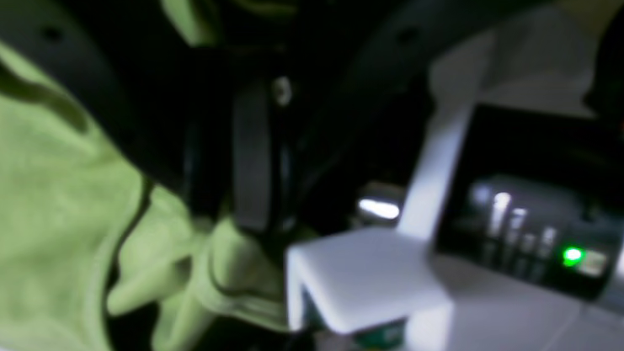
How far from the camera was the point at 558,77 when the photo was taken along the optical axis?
29.9cm

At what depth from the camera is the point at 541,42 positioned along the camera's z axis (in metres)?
0.286

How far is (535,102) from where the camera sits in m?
0.300

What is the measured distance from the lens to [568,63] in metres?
0.298

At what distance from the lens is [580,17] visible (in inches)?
11.48

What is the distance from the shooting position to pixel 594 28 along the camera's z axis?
0.978ft

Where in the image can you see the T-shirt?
(27, 222)
